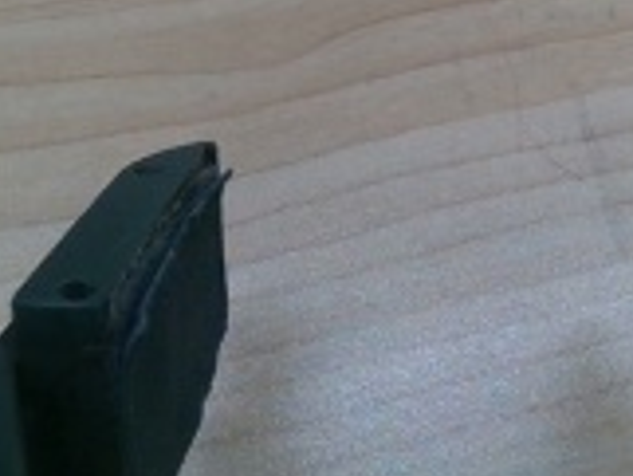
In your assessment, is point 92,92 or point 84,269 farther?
point 92,92

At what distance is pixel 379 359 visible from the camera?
12.7 centimetres

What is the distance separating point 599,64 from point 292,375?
7.4 centimetres

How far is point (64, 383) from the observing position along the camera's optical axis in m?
0.07

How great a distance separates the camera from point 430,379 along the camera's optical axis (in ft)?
0.41

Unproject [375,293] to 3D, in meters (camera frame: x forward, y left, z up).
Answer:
(0.131, -0.009, -0.008)

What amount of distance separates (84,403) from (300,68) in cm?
8.8

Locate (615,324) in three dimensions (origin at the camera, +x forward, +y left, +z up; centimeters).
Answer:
(12.7, -4.5, -1.3)

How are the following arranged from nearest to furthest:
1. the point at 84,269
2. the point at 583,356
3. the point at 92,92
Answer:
the point at 84,269 < the point at 583,356 < the point at 92,92

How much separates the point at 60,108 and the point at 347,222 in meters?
0.05

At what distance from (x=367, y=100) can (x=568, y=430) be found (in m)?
0.06

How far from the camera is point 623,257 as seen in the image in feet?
0.43

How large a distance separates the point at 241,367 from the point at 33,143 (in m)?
0.05

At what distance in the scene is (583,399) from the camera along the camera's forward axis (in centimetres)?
12.3

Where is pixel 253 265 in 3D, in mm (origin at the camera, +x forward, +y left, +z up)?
(134, 9, -4)

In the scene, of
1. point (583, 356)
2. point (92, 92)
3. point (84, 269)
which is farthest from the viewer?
point (92, 92)

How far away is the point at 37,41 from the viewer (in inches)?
5.96

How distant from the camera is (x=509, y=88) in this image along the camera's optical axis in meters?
0.14

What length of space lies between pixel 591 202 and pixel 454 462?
4.6 cm

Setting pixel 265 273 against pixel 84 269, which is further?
pixel 265 273

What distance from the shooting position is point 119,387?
0.231 feet

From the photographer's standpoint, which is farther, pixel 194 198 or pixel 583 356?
pixel 583 356

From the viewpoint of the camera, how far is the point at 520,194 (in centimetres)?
13.5
